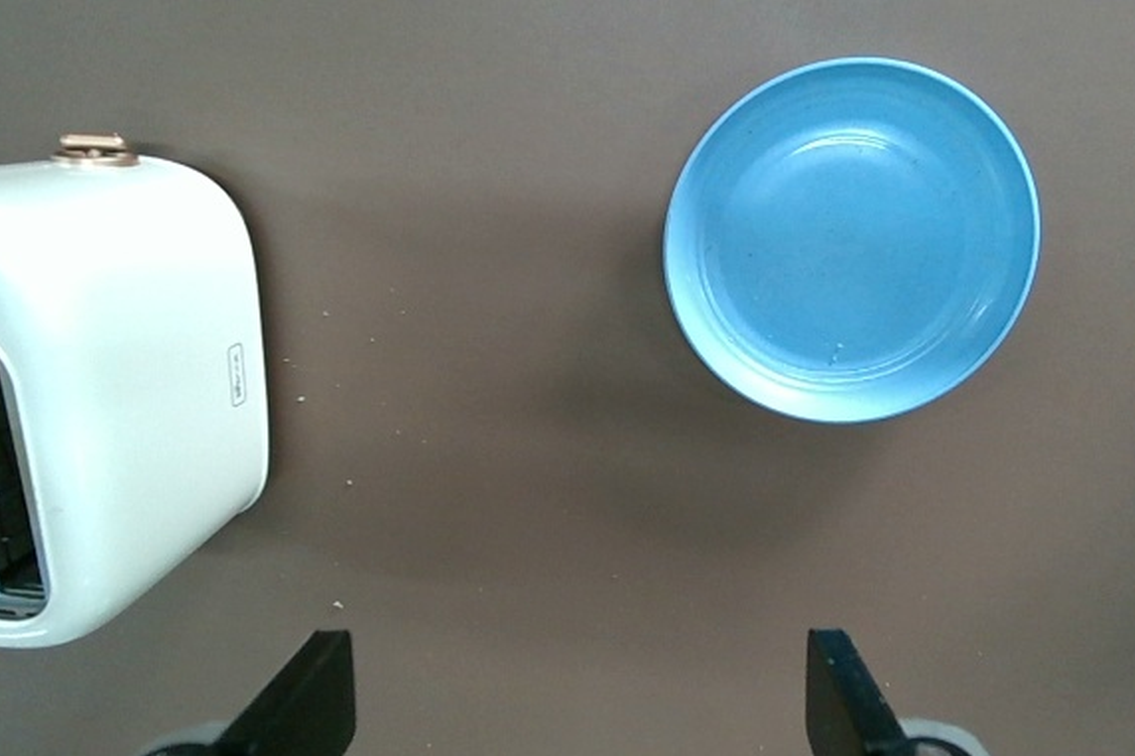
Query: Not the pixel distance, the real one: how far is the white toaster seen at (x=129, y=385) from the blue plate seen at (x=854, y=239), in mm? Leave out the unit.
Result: 378
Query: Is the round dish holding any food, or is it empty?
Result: Empty, apart from tiny specks
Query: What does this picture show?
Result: A white toaster at the left and an empty blue plate at the upper right sit on a brownish-grey surface scattered with crumbs, with two dark gripper fingers at the bottom edge.
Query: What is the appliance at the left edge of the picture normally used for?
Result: It is normally used for toasting slices of bread.
